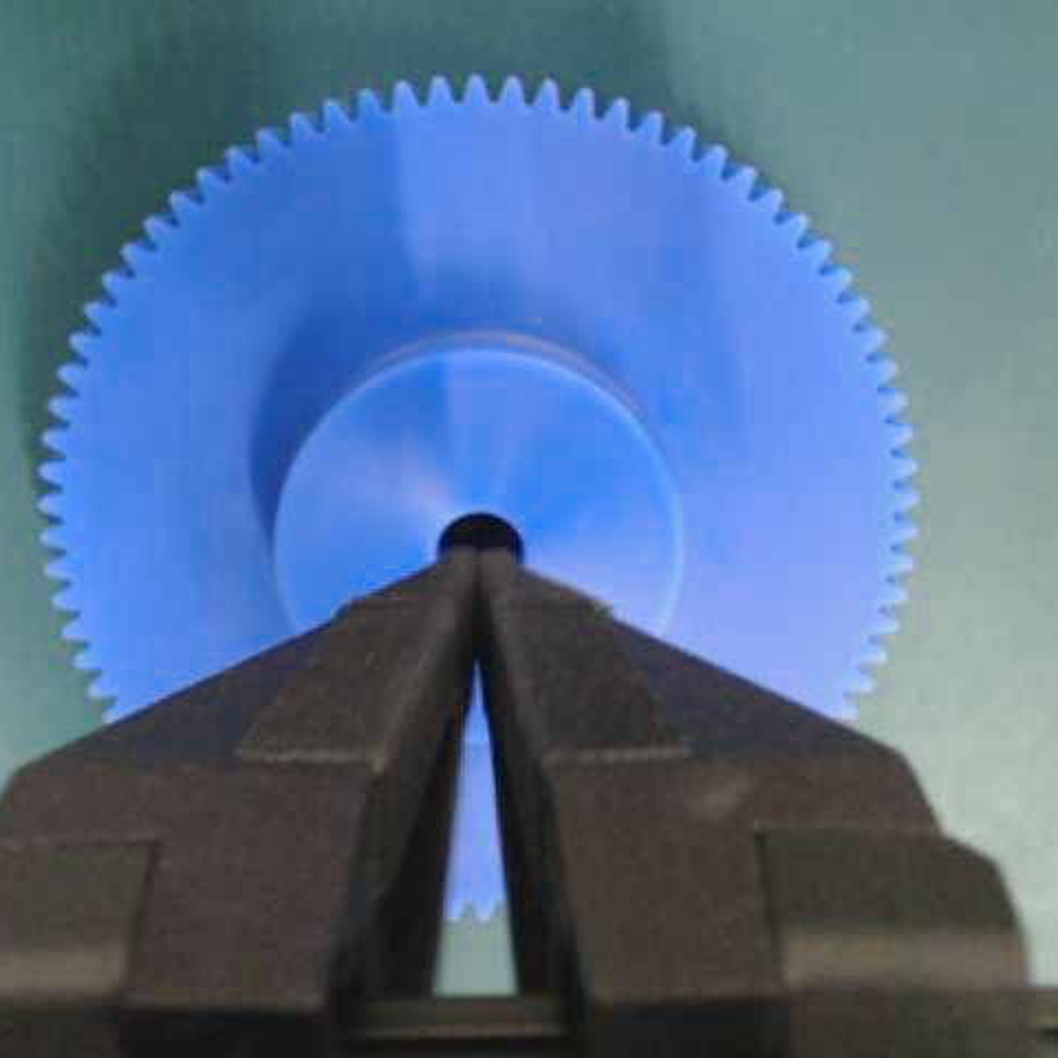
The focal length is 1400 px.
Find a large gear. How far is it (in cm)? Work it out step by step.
Position in the image: (497, 287)
Endpoints: (54, 396), (900, 396)
Apparent size = 900 - 54 = 846 px
Physical size ≈ 12.3 cm
Depth = focal length * physical size / apparent size = 1400 * 12.3 / 846 = 20.4 cm
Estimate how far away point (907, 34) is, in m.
0.202
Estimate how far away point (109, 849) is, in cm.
8.6
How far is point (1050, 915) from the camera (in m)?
0.243
